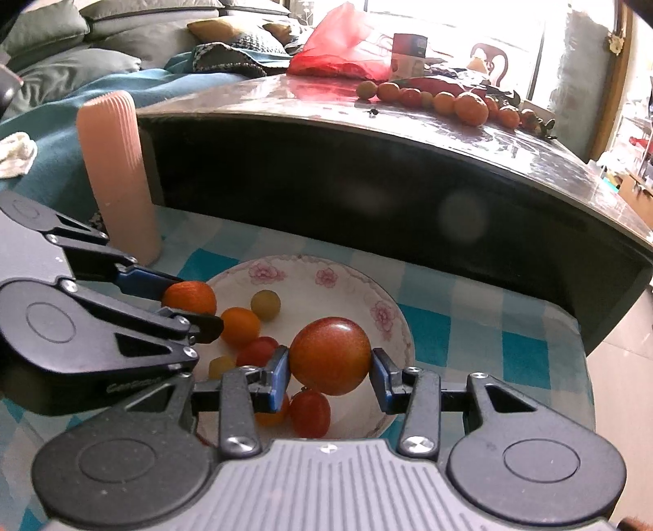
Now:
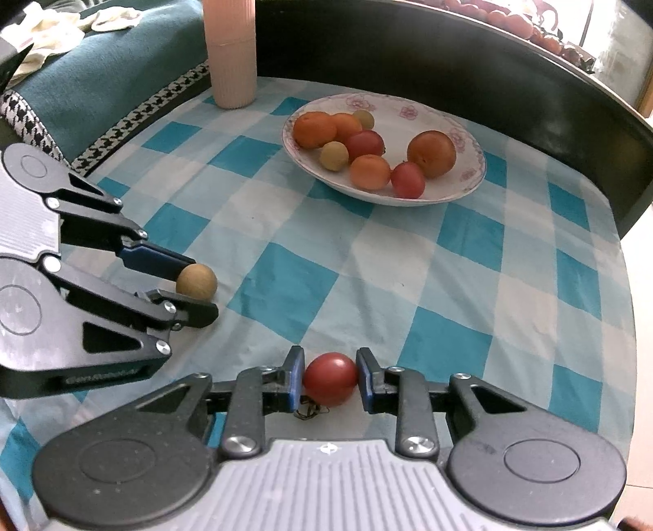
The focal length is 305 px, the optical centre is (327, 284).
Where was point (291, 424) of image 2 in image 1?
out of view
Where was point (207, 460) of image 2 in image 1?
on the gripper
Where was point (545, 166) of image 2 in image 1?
[502, 306]
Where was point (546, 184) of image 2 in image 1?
[500, 339]
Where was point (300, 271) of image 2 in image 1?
hidden
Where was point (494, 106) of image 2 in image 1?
[437, 243]
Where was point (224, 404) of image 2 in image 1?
on the gripper
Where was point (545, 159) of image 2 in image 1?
[502, 297]
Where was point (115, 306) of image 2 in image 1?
on the gripper
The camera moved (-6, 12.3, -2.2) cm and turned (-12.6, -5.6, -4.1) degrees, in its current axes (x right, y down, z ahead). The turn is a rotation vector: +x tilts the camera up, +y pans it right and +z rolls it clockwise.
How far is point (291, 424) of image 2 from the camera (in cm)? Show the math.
In image 1: out of view, so can't triangulate
Depth by eye ≈ 14.8 cm
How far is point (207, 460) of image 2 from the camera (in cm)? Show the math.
In image 1: it moves with the camera, so can't triangulate
Depth by eye ≈ 4.8 cm
